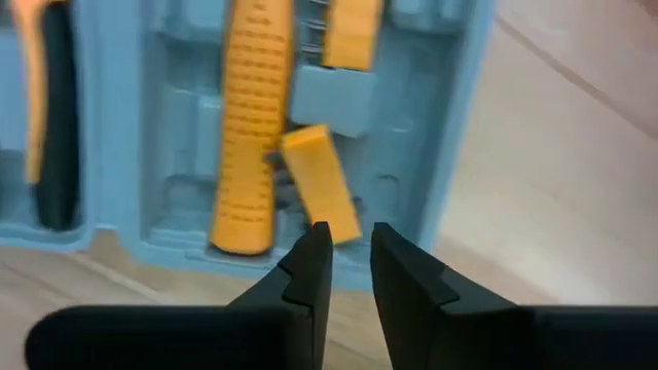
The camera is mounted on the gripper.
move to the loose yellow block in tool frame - Left by 1 inch, up by 0 inches, forward by 1 inch.
